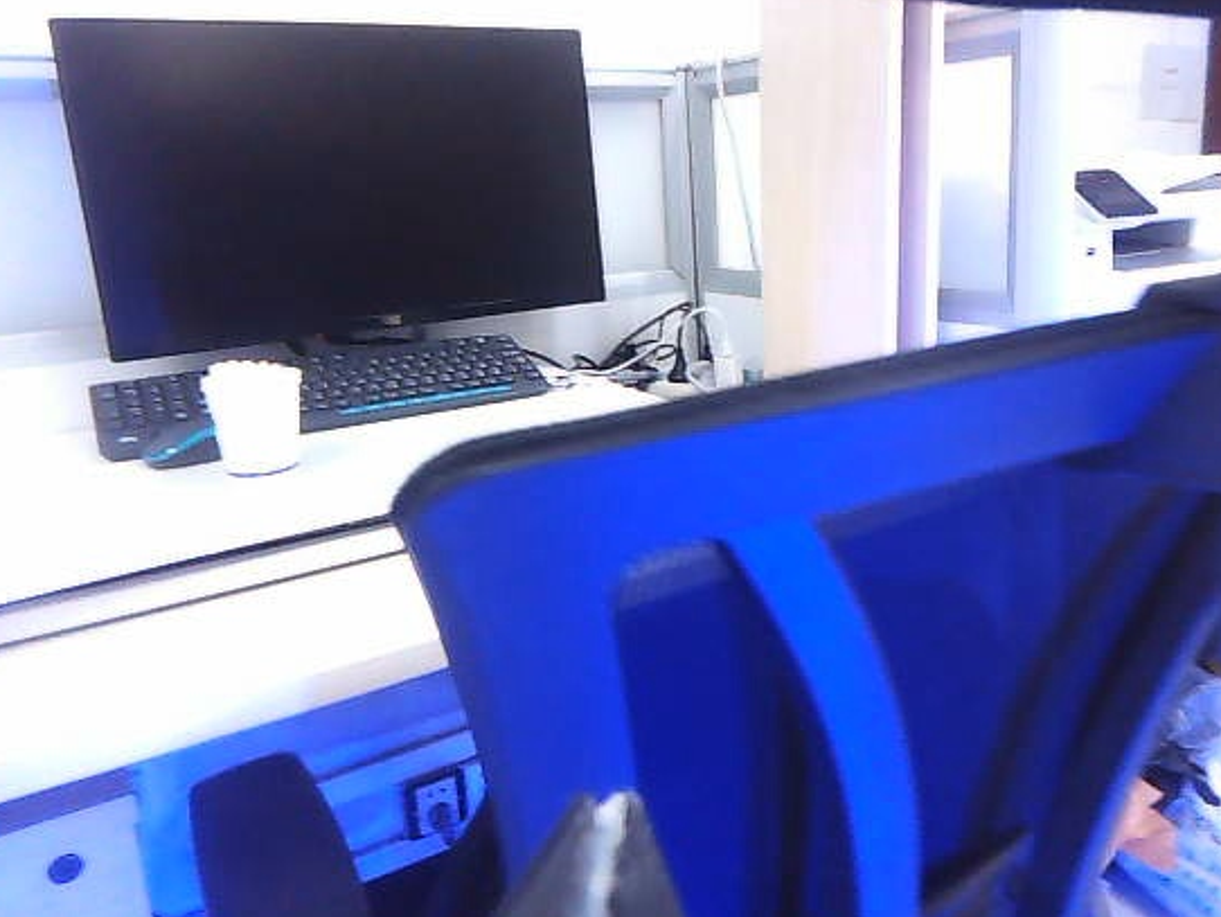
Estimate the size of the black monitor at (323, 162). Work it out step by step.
Actual span ≈ 55.4 cm
Edges: (82, 191), (590, 131)
Apparent span = √((590 - 82)² + (191 - 131)²) = 512 px
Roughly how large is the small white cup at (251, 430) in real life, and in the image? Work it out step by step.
Actual span ≈ 9.9 cm
Edges: (251, 361), (251, 474)
Apparent span = 474 - 361 = 113 px
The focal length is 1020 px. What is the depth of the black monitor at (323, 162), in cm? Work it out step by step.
Distance from the camera = focal length · actual span / apparent span = 1020 · 55.4 / 512 = 110.4 cm
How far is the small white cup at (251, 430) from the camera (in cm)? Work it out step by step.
Distance from the camera = focal length · actual span / apparent span = 1020 · 9.9 / 113 = 89.4 cm
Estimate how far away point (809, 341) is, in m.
1.127
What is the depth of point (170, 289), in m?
1.115
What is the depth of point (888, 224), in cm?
101.2
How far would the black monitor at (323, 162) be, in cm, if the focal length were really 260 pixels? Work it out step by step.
Distance from the camera = focal length · actual span / apparent span = 260 · 55.4 / 512 = 28.1 cm
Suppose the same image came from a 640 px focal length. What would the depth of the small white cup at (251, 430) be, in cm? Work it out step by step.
Distance from the camera = focal length · actual span / apparent span = 640 · 9.9 / 113 = 56.1 cm
